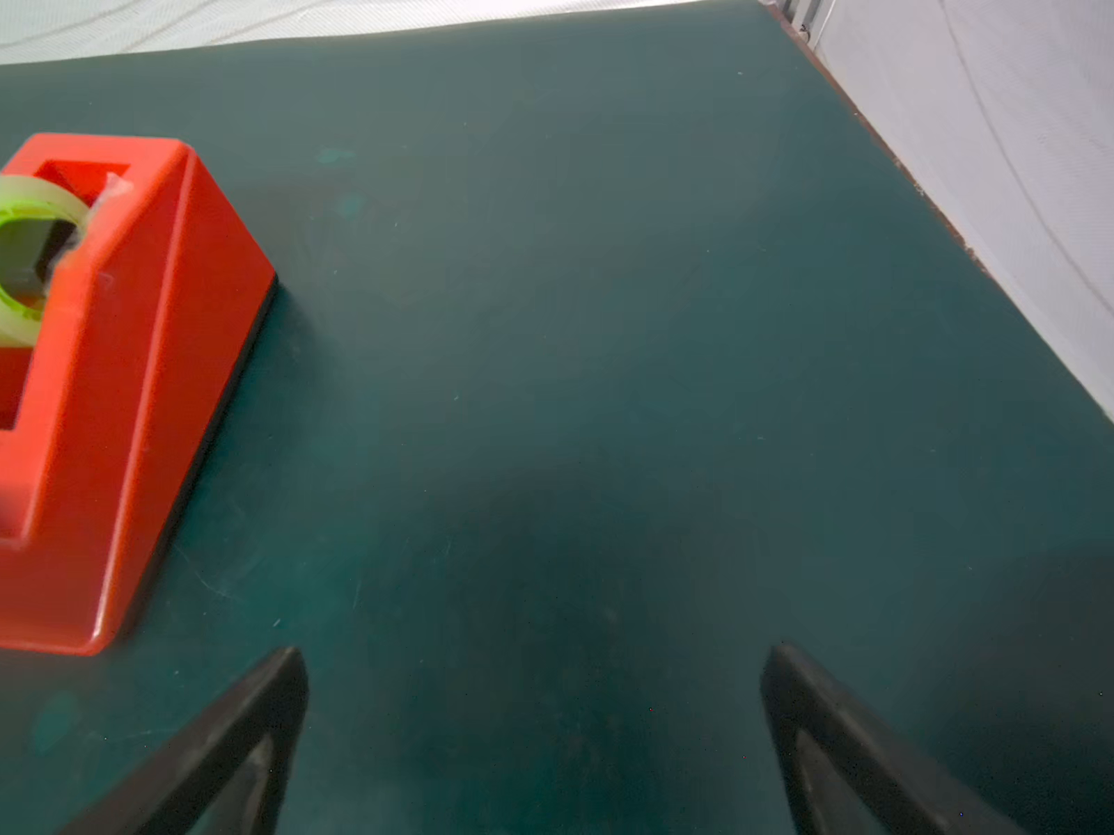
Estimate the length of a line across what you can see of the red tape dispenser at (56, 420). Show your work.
Actual size: about 15.4 cm
Edges: (25, 650), (96, 137)
Apparent size = sqrt((96 - 25)^2 + (650 - 137)^2) = 518 px
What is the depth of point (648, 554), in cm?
16.2
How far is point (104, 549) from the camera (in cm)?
14.0
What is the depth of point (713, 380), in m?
0.20
